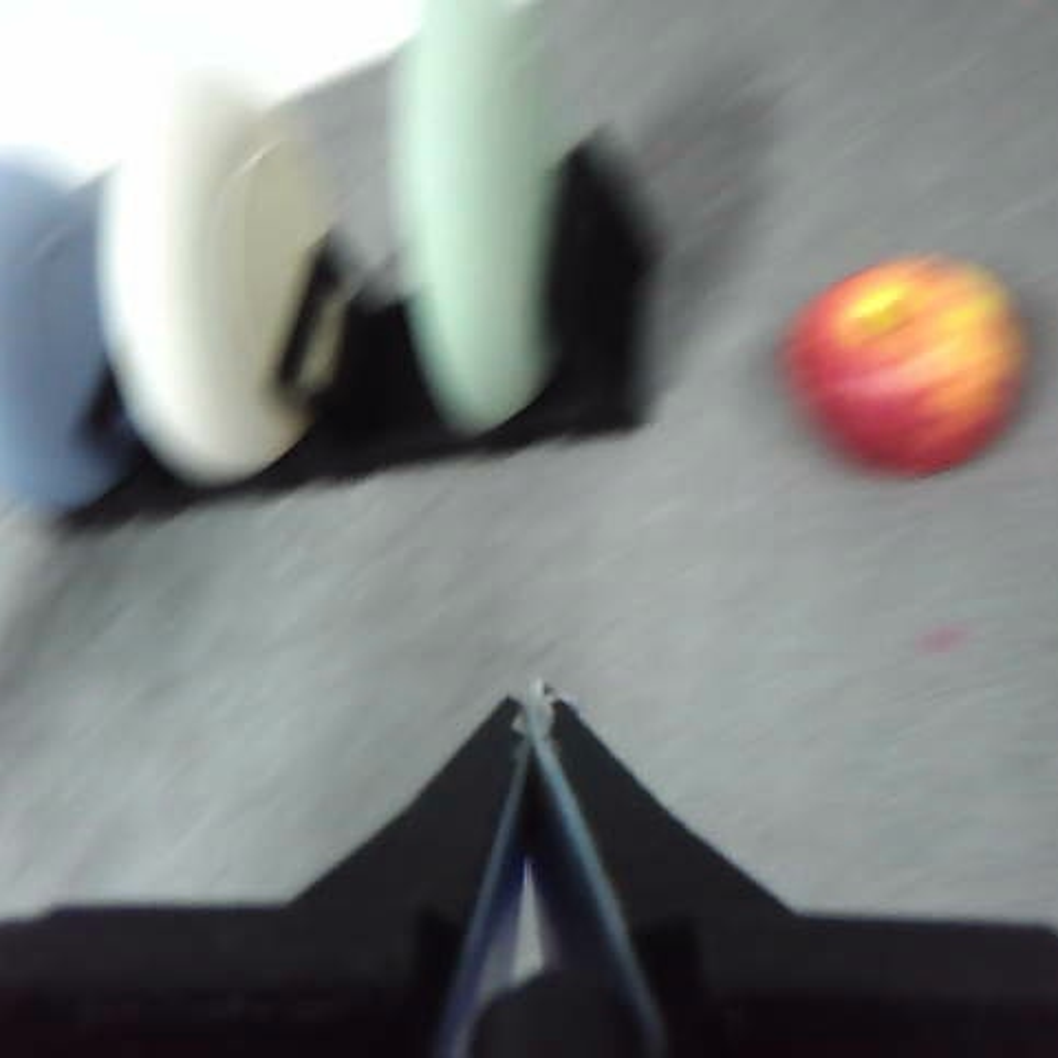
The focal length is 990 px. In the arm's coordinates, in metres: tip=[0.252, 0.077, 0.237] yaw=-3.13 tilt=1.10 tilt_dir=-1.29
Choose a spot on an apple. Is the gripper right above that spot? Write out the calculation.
Apple: pixel (907, 364)
Where the gripper would land: (883, 1041)
Gap right in the image ≈ 0.060 m
Gap up in the image ≈ 0.187 m
Image right, in the arm's axes = (cos(yaw), sin(yaw)) = (cos(-3.13), sin(-3.13)) = (-1.000, -0.012)
Image up, in the arm's axes = (-sin(yaw), cos(yaw)) = (0.012, -1.000)
Move = gap right * image right + gap up * image up = 0.060 * (-1.000, -0.012) + 0.187 * (0.012, -1.000) = (-0.058, -0.188) m
Goal = tip + move = (0.252, 0.077) + (-0.058, -0.188) = (0.194, -0.111) m
Distance to move = sqrt((-0.058)^2 + (-0.188)^2) = 0.197 m
Lined up (within 0.02 m)? 0.197 >= 0.02, so no
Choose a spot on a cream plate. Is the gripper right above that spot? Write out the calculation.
Cream plate: pixel (208, 311)
Where the gripper would land: (883, 1041)
Gap right in the image ≈ -0.204 m
Gap up in the image ≈ 0.276 m
Image right, in the arm's axes = (cos(yaw), sin(yaw)) = (cos(-3.13), sin(-3.13)) = (-1.000, -0.012)
Image up, in the arm's axes = (-sin(yaw), cos(yaw)) = (0.012, -1.000)
Move = gap right * image right + gap up * image up = -0.204 * (-1.000, -0.012) + 0.276 * (0.012, -1.000) = (0.207, -0.274) m
Goal = tip + move = (0.252, 0.077) + (0.207, -0.274) = (0.459, -0.197) m
Distance to move = sqrt(0.207^2 + (-0.274)^2) = 0.343 m
Lined up (within 0.02 m)? 0.343 >= 0.02, so no
